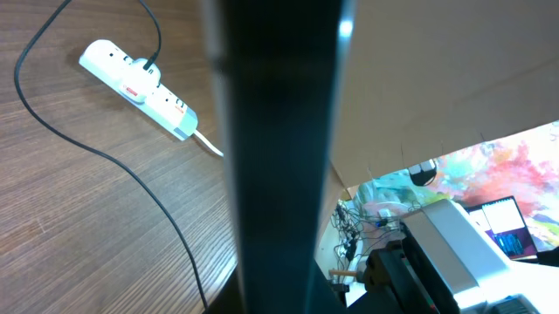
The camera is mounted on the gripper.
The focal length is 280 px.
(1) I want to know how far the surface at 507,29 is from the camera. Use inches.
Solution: 25.0 inches
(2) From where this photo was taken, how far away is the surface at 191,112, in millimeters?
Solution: 555 millimeters
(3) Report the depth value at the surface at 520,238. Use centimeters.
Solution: 204.6 centimeters
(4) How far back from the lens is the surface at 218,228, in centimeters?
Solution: 53.3 centimeters
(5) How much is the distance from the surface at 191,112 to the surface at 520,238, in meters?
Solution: 2.529 meters
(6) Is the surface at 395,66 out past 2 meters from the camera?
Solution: no
